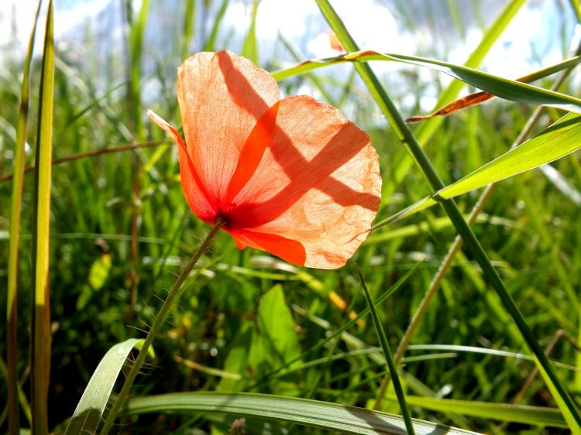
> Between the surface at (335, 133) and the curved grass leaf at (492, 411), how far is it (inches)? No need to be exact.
About 4 in.
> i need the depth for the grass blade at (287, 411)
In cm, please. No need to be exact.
About 21 cm.
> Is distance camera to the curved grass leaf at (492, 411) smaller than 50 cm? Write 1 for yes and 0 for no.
1
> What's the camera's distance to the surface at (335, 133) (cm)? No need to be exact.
About 22 cm.
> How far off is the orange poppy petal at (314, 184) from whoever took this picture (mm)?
About 217 mm.
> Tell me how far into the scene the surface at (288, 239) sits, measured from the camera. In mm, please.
About 216 mm.
